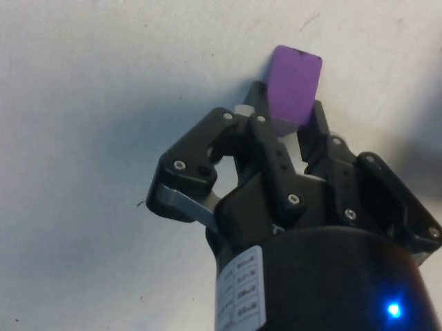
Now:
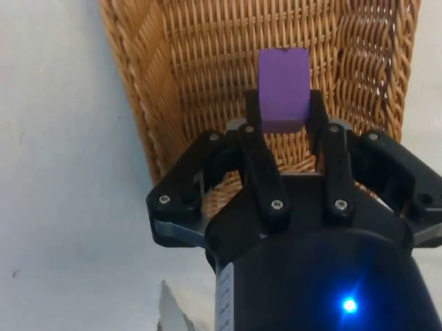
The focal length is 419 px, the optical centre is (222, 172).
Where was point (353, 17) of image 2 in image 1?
out of view
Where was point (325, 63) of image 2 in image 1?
out of view
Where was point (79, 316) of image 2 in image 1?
[175, 279]
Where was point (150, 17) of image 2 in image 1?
out of view
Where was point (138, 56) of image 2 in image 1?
out of view
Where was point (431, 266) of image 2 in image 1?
out of view
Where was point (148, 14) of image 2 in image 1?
out of view
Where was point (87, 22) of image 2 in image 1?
out of view
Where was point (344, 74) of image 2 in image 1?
out of view
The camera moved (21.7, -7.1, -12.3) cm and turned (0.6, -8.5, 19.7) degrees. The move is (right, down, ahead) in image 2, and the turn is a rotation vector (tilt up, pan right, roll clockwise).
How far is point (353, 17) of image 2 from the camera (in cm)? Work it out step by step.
In image 1: out of view, so can't triangulate
Estimated depth ≈ 29.6 cm
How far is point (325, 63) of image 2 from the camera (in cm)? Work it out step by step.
In image 1: out of view, so can't triangulate
Estimated depth ≈ 32.7 cm
